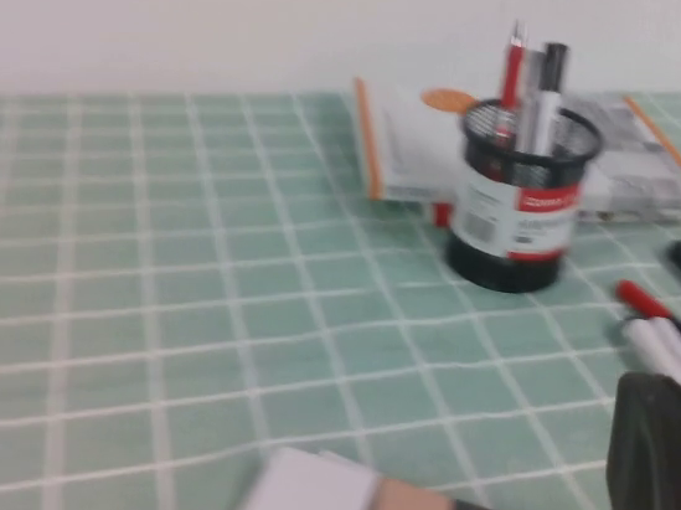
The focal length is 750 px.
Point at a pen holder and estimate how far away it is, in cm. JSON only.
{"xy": [516, 201], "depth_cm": 46.5}
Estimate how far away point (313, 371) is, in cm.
42.3
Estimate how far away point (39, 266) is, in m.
0.477
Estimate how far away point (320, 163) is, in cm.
63.5
